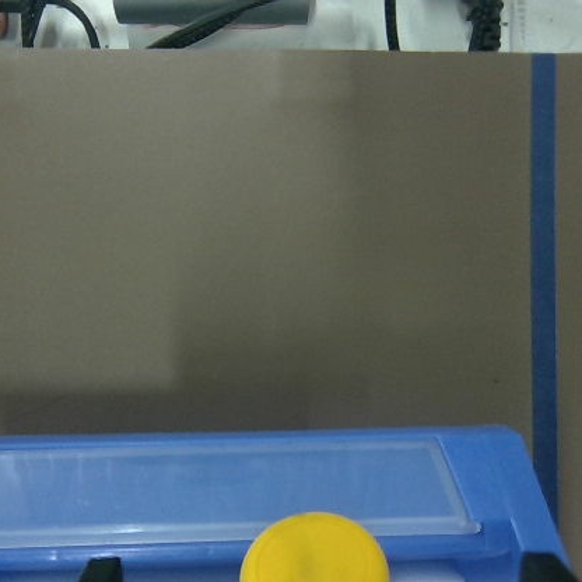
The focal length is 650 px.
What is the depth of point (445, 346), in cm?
25.9
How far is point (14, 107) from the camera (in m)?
0.255
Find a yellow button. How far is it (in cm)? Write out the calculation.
Position in the image: (315, 570)
Endpoints: (241, 580), (388, 580)
Span in the image = 388 - 241 = 147 px
Physical span ~ 3.8 cm
Distance from the camera = focal length * physical span / span in the image = 650 * 3.8 / 147 = 16.8 cm
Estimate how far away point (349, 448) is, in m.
0.207
